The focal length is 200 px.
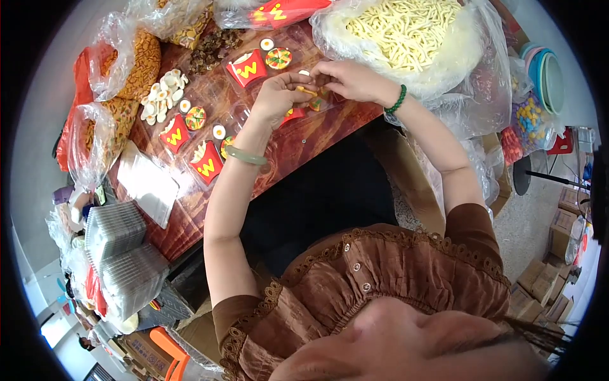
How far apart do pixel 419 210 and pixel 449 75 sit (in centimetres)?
63.5

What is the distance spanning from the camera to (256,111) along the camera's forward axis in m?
0.261

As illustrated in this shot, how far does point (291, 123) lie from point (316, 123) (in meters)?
0.052

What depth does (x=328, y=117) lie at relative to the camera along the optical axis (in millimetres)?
380

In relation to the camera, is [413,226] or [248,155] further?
[413,226]

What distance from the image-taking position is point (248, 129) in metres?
0.264

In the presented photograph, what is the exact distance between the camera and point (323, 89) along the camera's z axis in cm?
33.3

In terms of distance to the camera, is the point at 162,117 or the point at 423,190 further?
the point at 423,190

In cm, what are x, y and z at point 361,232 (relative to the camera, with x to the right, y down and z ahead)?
(7.7, 5.6, 27.6)

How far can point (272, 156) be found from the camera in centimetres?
40.0

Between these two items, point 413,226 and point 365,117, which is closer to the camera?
point 365,117

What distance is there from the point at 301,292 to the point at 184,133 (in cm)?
42.0

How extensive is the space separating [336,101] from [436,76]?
23.2 centimetres

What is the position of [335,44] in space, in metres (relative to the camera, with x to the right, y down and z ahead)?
(0.052, -0.296, 0.296)

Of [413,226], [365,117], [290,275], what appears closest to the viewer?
[290,275]

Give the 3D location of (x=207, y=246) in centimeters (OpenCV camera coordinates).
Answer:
(-17.5, 8.9, 29.4)

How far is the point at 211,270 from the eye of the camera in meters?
0.271

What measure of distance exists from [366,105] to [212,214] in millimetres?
368

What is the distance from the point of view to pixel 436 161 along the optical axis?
0.288 m

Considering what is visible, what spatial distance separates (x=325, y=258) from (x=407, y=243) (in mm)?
125

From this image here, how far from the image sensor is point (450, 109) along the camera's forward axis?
1.121 feet

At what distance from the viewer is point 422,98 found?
1.003ft

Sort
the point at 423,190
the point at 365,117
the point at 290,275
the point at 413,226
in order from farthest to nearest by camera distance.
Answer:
the point at 413,226 > the point at 423,190 > the point at 365,117 > the point at 290,275
